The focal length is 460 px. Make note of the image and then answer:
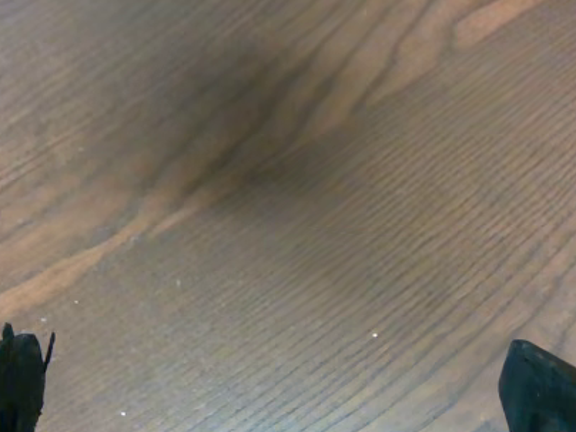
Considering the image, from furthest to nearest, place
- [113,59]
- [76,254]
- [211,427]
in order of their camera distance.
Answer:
[113,59]
[76,254]
[211,427]

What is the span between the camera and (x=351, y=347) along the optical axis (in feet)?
0.840

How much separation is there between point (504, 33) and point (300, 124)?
0.143 meters

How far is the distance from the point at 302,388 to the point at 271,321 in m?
0.039

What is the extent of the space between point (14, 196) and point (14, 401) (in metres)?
0.230

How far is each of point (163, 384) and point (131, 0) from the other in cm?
24.6

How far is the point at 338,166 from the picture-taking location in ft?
0.911

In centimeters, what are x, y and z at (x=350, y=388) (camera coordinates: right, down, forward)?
(3.3, 9.3, 25.2)

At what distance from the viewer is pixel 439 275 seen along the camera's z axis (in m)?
0.263

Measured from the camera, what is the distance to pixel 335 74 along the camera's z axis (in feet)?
0.952

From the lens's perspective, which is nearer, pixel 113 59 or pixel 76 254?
pixel 76 254

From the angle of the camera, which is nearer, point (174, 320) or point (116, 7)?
point (174, 320)

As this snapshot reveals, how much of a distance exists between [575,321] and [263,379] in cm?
17.3

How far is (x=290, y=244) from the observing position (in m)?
0.268

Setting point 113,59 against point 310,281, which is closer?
point 310,281

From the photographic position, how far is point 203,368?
0.255 metres

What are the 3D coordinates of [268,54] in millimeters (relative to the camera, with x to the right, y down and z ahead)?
(-12, -103, 294)

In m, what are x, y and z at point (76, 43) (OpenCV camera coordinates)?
(-0.141, -0.115, 0.298)

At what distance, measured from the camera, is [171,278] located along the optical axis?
0.265m

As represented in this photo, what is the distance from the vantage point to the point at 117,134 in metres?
0.284

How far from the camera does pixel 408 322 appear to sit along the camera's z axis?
25.8cm

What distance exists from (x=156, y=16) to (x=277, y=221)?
162mm

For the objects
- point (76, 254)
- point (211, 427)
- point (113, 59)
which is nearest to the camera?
point (211, 427)
